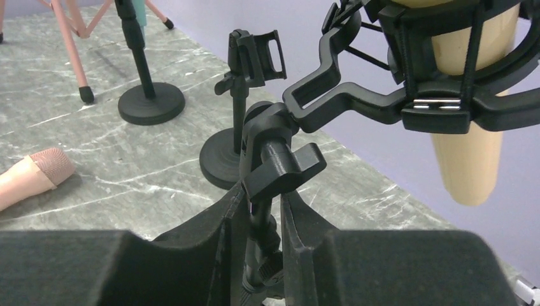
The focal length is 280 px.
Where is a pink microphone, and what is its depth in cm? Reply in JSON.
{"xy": [46, 168], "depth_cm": 32.5}
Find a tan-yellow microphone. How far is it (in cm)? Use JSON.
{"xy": [463, 175], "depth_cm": 16.4}
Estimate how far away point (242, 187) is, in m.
0.128
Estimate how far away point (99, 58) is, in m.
0.594
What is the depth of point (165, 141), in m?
0.427
